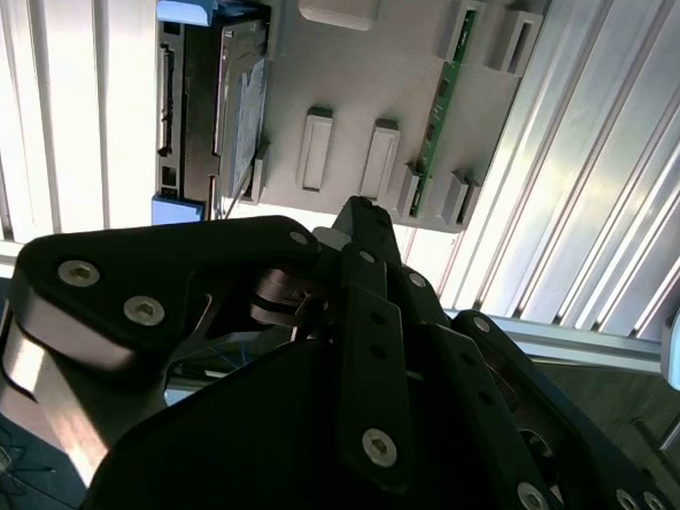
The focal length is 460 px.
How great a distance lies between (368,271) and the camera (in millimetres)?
116

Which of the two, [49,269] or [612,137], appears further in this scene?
[612,137]

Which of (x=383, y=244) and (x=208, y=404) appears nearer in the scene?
(x=208, y=404)

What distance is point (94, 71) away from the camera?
0.301 metres

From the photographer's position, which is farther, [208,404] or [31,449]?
[31,449]

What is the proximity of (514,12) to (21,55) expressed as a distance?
31.8cm

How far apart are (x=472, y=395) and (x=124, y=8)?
315 mm

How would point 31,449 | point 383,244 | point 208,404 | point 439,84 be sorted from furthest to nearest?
point 31,449 > point 439,84 > point 383,244 > point 208,404

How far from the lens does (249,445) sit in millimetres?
66

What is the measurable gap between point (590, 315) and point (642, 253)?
0.226 feet

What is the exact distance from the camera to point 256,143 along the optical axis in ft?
0.987

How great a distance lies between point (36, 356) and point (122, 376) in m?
0.016

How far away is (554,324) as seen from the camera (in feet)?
1.369

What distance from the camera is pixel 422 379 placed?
0.095m

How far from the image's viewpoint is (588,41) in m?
0.303

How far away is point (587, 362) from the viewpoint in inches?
16.98

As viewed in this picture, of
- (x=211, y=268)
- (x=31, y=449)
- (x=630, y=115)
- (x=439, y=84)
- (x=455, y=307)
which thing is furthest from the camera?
(x=31, y=449)

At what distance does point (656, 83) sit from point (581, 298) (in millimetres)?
179

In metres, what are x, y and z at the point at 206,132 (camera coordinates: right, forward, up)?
(-0.051, 0.174, 0.047)

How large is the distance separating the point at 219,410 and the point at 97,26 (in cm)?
31.0

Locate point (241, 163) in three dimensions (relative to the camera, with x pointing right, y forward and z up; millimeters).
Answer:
(-52, 241, 49)

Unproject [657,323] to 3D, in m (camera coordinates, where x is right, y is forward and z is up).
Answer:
(0.290, 0.416, -0.063)

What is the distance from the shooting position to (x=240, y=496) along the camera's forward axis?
0.059 metres
